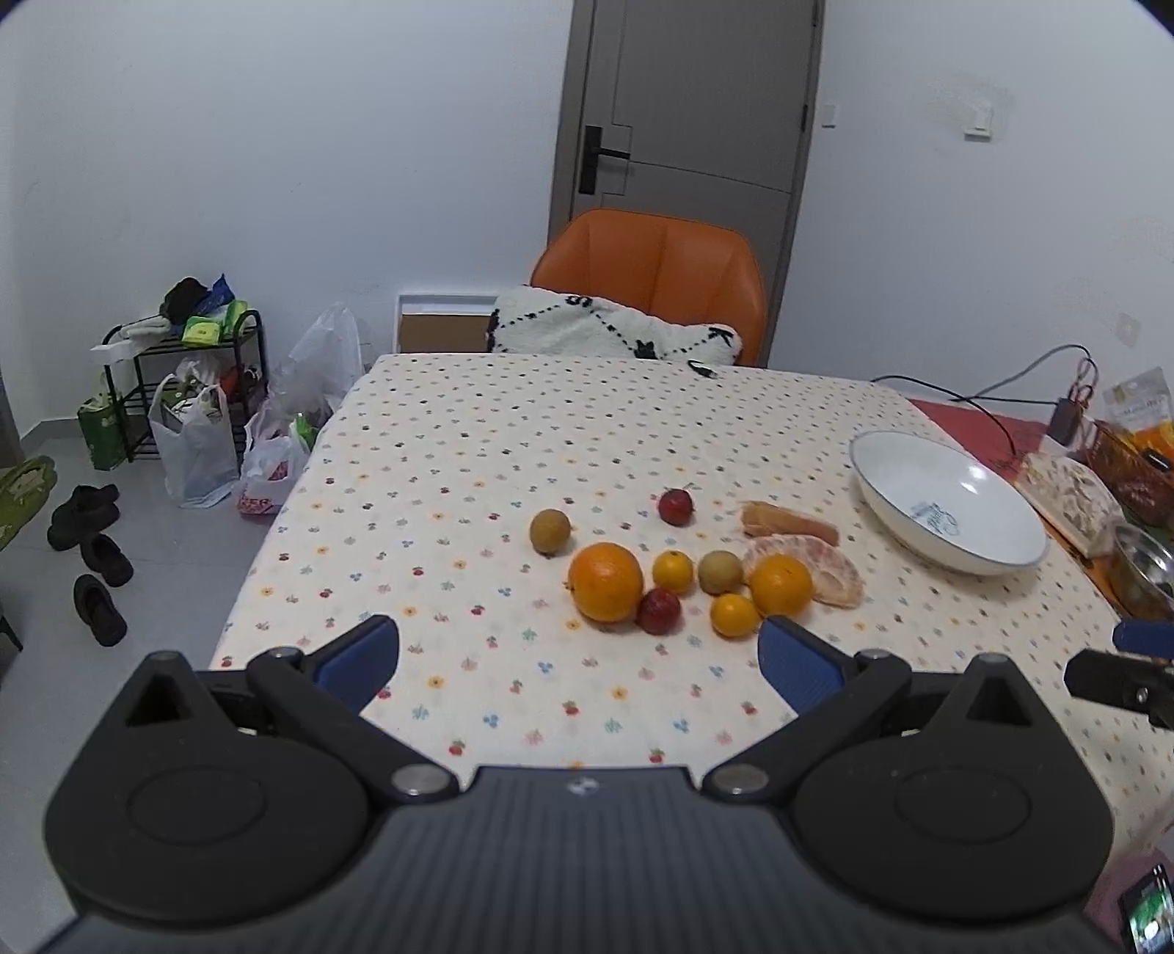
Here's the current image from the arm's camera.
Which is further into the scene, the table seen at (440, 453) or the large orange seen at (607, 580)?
The table
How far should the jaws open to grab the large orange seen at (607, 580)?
4.1 centimetres
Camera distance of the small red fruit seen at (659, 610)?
28.6 centimetres
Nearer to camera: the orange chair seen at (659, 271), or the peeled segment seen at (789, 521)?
The peeled segment
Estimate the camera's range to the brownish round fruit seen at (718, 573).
31.4 centimetres
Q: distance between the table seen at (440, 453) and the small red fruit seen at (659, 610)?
23.2 centimetres
